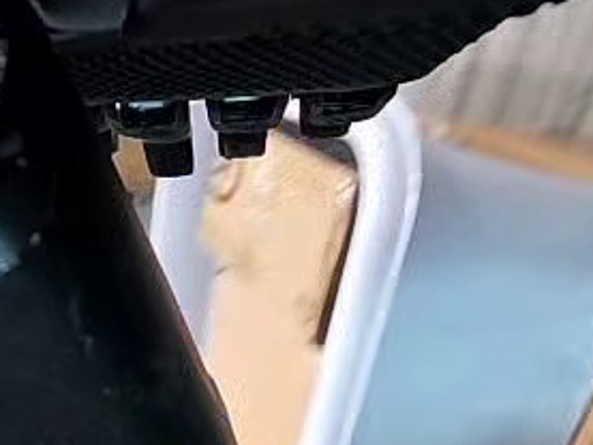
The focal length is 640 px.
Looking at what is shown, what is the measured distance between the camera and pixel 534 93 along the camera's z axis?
2.991 feet

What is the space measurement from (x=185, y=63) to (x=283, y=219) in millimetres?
488

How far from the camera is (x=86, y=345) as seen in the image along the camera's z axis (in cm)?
6.4

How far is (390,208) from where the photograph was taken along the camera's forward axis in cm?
37.4

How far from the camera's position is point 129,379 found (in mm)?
68

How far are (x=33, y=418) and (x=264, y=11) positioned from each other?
4.7cm

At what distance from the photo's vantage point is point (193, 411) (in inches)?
3.00

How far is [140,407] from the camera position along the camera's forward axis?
69 millimetres

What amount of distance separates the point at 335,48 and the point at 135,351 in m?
0.041

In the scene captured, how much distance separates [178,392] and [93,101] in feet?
0.141

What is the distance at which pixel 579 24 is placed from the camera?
86.6cm

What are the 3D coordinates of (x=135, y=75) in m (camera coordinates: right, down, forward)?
(-0.020, -0.018, 0.083)

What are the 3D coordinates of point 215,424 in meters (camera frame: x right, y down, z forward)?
(-0.010, 0.026, 0.080)

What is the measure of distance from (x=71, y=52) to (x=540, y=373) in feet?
1.566

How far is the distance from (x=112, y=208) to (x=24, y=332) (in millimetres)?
16

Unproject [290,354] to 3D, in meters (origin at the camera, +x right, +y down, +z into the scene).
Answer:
(-0.005, 0.114, 0.557)

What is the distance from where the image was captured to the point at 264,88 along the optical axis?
92 millimetres

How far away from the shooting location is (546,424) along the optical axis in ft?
1.690
